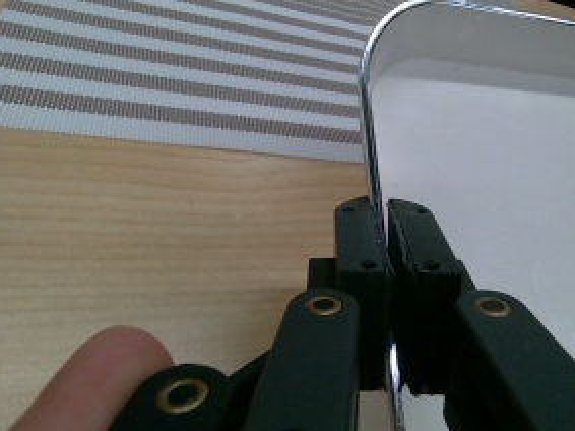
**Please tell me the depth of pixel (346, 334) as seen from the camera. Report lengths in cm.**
6.4 centimeters.

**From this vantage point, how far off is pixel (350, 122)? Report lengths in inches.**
10.2 inches.

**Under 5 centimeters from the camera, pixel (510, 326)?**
No.

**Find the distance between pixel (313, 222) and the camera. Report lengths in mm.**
205 millimeters.

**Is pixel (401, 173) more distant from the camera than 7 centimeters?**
Yes.

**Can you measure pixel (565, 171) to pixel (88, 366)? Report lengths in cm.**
16.5 centimeters.

